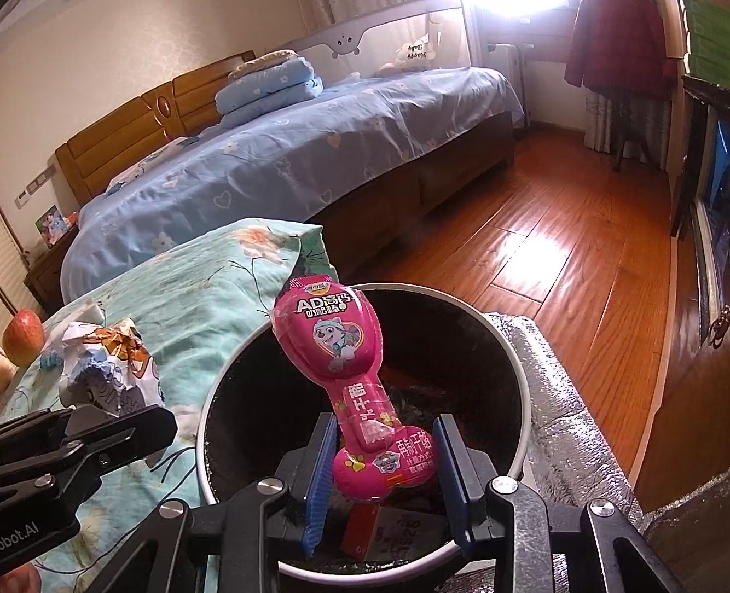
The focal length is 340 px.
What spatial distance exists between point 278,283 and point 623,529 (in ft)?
1.105

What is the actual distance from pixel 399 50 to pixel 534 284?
5.329 feet

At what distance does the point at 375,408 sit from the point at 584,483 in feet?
1.114

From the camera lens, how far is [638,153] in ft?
4.522

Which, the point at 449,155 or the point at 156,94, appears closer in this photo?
the point at 449,155

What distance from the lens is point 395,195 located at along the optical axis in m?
0.976

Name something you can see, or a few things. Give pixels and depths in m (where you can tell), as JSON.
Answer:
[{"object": "apple", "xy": [23, 330]}, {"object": "pink snack packet", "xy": [346, 376], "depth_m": 0.123}, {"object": "open trash bin", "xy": [519, 414], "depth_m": 0.151}, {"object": "silver foil mat", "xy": [579, 453], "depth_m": 0.308}, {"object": "bedspread", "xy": [201, 310], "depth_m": 0.253}, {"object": "crumpled wrapper", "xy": [103, 368], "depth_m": 0.098}]

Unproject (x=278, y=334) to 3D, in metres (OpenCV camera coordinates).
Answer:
(-0.036, 0.015, 0.137)

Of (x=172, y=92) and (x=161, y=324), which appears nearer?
(x=161, y=324)

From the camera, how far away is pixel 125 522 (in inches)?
4.67

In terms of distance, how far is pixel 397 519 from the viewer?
0.678 feet

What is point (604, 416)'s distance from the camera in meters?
0.519

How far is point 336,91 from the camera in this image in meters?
1.527

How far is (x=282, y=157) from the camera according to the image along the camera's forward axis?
2.209ft

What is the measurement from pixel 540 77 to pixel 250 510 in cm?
254.4

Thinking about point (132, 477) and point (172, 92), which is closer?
point (132, 477)

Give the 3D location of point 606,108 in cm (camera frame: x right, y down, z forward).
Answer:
(136.0, -116.0, 136.4)

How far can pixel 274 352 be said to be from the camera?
24.4 centimetres
